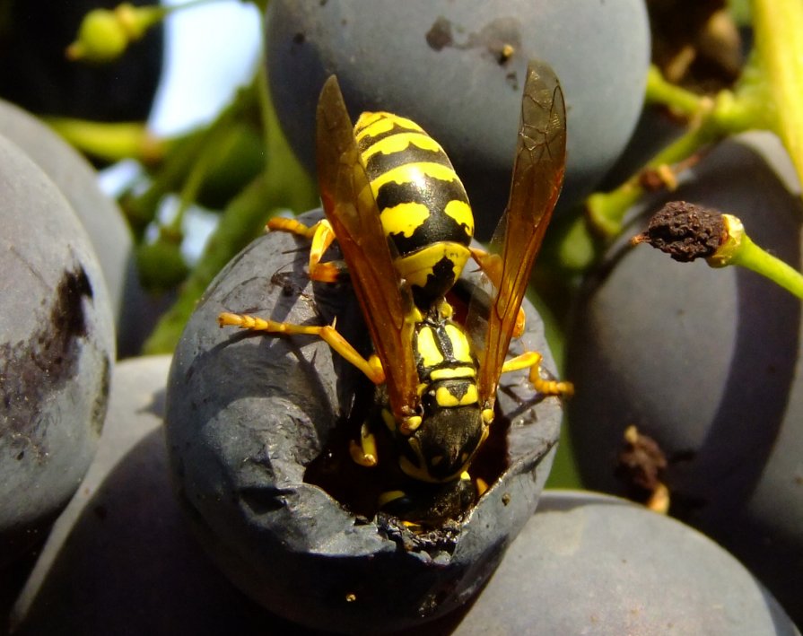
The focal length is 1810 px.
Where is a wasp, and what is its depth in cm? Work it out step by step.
Pixel: (416, 277)
Endpoints: (420, 514), (431, 137)
Apparent size = √((431 − 420)² + (514 − 137)²) = 377 px
Real size ≈ 1.5 cm
Depth = focal length × real size ÷ apparent size = 1810 × 1.5 ÷ 377 = 7.2 cm
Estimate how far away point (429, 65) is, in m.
0.077
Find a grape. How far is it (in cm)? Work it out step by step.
Pixel: (288, 431)
Endpoints: (187, 326), (464, 599)
Apparent size = √((464 − 187)² + (599 − 326)²) = 389 px
Real size ≈ 1.4 cm
Depth = focal length × real size ÷ apparent size = 1810 × 1.4 ÷ 389 = 6.5 cm
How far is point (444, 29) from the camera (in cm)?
7.7
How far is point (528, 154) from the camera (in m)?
0.073
